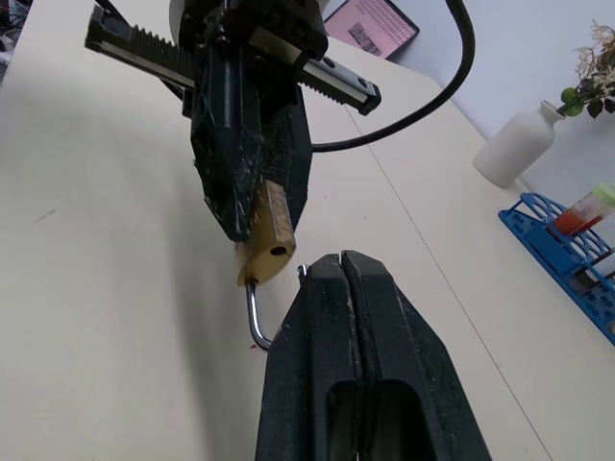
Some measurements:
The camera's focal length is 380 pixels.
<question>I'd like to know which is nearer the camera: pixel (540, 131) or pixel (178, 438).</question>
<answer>Pixel (178, 438), by the look of it.</answer>
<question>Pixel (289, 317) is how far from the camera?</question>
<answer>Roughly 7.2 cm from the viewpoint.</answer>
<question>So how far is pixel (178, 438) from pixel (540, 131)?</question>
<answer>~64.2 cm</answer>
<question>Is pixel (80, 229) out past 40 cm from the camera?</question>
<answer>No.</answer>
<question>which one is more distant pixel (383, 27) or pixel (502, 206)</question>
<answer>Farther: pixel (383, 27)</answer>
